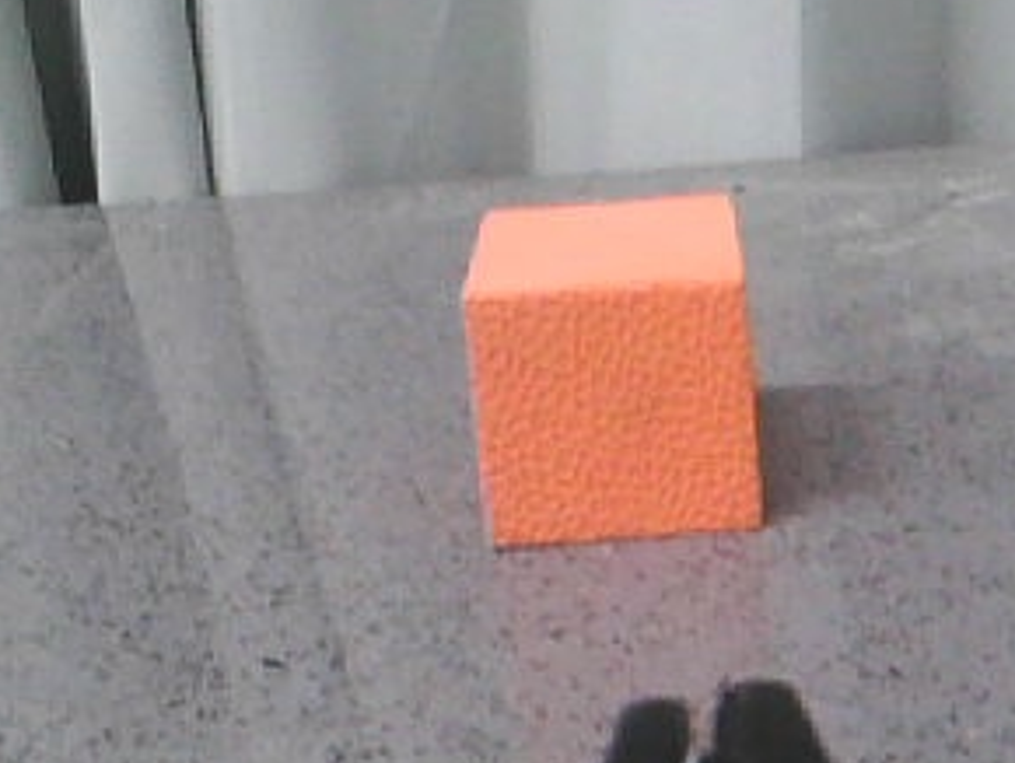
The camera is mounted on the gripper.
| the pebbled skin at pixel <617, 369> breadth (millimetres) | 60 |
| the pebbled skin at pixel <617, 369> distance to camera (millimetres) | 362 |
